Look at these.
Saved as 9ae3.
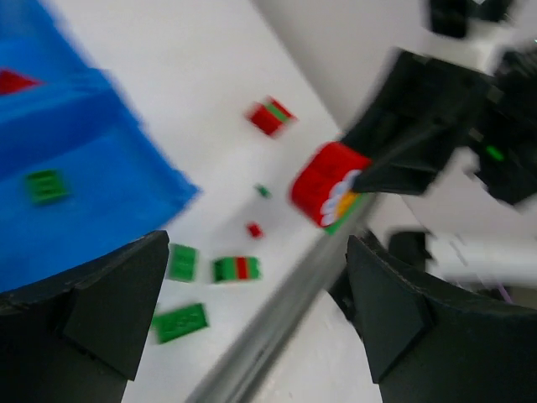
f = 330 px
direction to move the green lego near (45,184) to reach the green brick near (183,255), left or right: right
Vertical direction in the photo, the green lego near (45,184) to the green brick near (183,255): down.
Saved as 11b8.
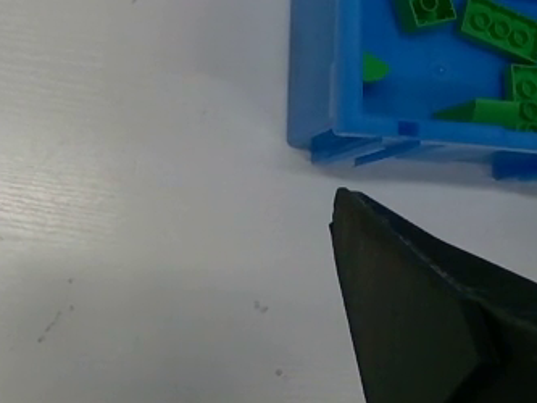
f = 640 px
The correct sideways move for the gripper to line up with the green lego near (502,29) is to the right.
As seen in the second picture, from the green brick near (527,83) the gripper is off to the left.
